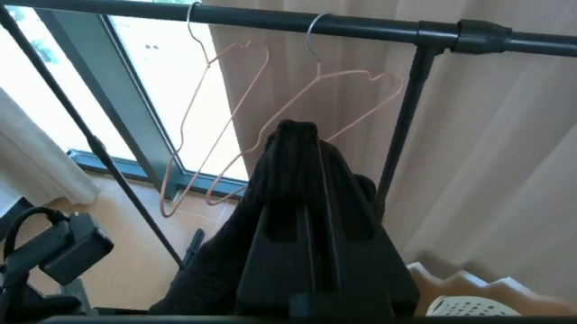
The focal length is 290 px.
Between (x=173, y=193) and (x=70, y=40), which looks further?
(x=173, y=193)

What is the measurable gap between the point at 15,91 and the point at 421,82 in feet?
6.29

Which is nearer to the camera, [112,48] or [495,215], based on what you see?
[495,215]

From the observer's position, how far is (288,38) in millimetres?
623

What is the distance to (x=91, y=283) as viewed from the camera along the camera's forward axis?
4.434ft

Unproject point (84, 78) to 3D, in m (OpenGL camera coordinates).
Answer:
(-0.727, 0.295, -1.035)

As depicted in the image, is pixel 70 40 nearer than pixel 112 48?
Yes

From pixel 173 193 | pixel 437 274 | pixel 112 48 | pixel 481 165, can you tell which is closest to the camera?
pixel 481 165

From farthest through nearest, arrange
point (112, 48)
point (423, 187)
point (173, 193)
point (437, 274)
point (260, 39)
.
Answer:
point (173, 193) > point (437, 274) > point (112, 48) > point (423, 187) > point (260, 39)

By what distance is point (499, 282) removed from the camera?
50.08 inches

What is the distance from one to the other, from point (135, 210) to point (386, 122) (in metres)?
1.45

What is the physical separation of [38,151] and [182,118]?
66.3 centimetres

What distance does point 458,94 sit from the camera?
0.64 m

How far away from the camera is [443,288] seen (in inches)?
50.56

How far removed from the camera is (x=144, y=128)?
133.6cm

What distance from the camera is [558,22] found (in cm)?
47.5

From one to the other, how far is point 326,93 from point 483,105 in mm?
341

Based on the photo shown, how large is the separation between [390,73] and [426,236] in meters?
0.72

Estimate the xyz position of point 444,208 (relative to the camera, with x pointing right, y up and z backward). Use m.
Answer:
(0.490, -0.148, -0.925)

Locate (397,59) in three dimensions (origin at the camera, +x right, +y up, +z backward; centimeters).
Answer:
(22.0, 20.6, -59.5)

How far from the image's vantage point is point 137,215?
158.9 centimetres

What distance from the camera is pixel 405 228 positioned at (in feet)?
3.55

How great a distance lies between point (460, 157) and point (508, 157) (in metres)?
0.11
